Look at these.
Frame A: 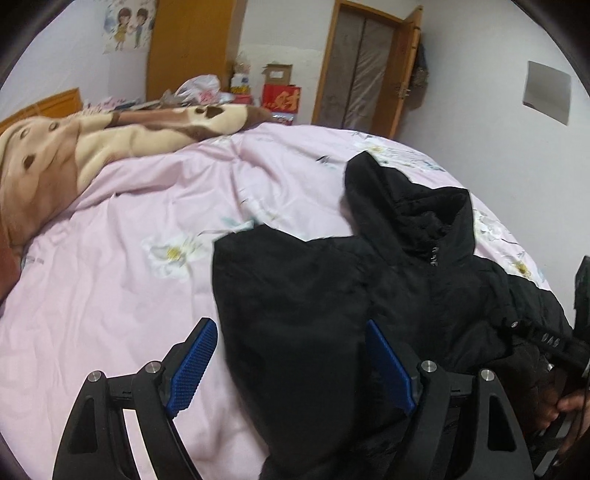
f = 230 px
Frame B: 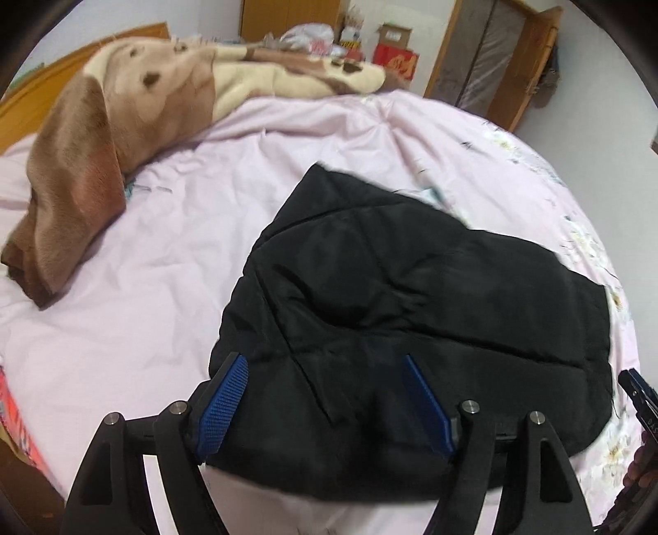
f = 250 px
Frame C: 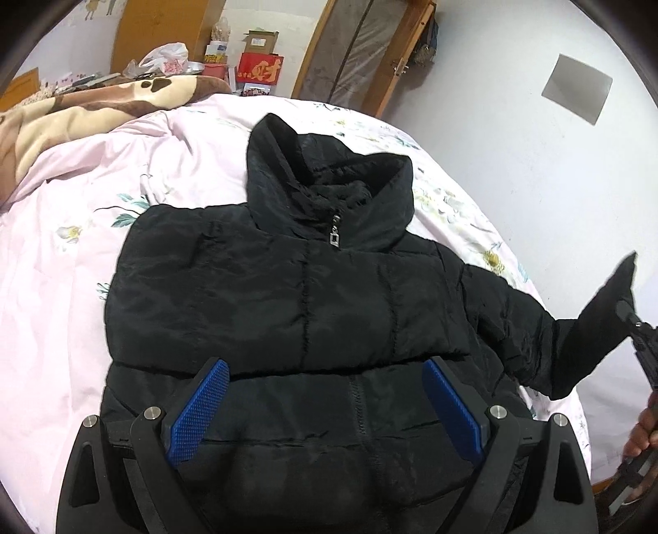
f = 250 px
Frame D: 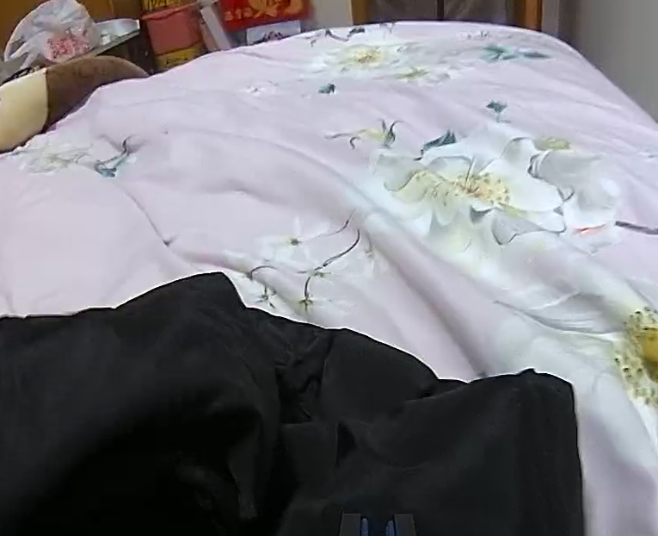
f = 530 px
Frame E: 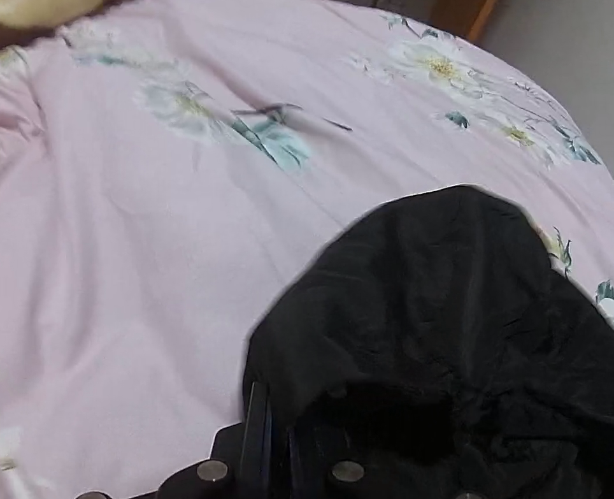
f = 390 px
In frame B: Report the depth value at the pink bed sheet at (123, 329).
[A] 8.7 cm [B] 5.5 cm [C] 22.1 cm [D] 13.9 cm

[C] 22.1 cm

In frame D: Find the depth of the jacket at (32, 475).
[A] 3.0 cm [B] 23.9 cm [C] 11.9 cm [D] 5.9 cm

[C] 11.9 cm

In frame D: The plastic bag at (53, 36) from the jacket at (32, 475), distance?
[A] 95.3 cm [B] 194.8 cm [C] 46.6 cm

[B] 194.8 cm

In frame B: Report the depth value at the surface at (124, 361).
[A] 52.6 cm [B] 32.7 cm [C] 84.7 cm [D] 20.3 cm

[D] 20.3 cm

